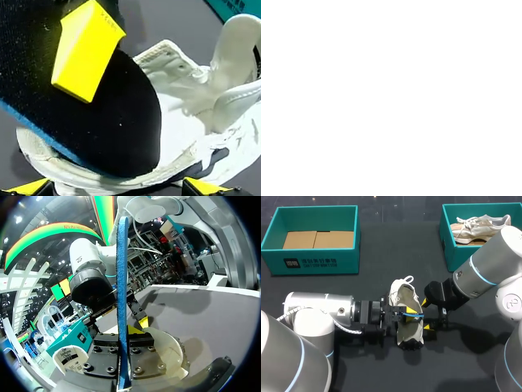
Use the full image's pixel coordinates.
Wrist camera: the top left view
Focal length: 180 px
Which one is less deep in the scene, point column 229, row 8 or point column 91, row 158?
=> point column 91, row 158
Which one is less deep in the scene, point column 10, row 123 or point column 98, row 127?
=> point column 98, row 127
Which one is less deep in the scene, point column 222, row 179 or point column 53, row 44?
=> point column 53, row 44
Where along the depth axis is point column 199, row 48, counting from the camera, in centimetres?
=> 32.7
